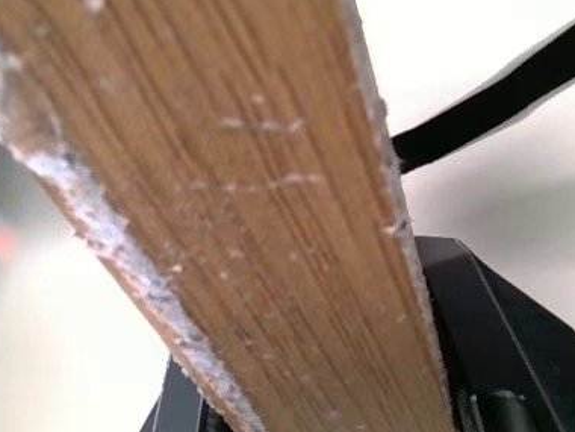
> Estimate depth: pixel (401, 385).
6.0 cm
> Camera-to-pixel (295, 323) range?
5.5 cm
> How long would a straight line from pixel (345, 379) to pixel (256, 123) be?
2.7 cm
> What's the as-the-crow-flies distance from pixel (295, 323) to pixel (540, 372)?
2.7 cm
